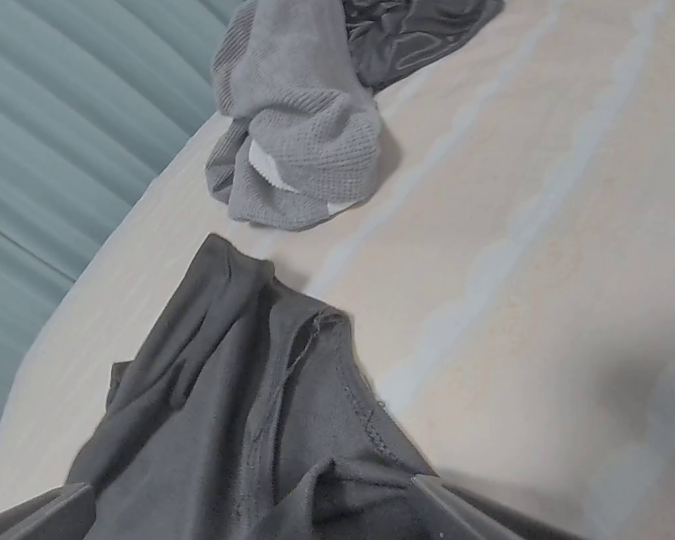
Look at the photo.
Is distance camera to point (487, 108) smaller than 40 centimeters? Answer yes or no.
Yes.
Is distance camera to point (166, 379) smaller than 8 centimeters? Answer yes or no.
No.
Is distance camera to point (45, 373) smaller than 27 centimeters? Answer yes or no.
No.
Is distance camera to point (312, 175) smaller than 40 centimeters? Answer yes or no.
Yes.
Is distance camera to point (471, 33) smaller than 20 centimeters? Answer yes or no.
No.
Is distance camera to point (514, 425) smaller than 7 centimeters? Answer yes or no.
No.
